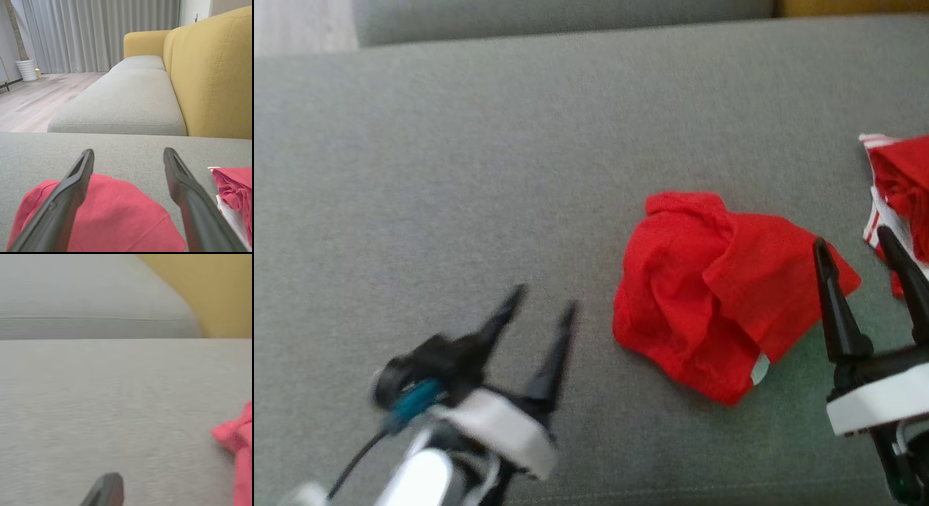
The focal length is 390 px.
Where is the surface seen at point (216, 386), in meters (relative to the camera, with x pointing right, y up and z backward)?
(0.088, -0.005, -0.373)

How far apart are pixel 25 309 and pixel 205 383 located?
1.041 ft

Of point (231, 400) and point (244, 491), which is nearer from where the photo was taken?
point (244, 491)

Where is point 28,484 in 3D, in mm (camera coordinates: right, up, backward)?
(-58, -63, -239)

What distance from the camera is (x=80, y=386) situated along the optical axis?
0.343 meters

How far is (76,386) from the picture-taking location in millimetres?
342

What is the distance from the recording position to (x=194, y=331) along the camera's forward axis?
2.327 ft

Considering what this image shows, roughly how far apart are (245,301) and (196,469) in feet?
1.586

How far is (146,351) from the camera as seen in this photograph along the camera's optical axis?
43.4 centimetres

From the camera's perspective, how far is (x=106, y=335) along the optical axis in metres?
0.625

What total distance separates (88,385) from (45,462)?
0.105 m

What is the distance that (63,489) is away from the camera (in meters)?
0.237

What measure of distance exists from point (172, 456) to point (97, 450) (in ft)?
0.173

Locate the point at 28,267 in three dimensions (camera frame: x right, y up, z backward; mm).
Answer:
(-144, 169, -665)

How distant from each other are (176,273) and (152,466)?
2.157 ft

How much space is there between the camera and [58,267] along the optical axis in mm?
688

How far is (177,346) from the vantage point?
1.508 feet

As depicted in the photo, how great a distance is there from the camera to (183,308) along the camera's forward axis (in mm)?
714

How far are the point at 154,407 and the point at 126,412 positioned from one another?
26mm
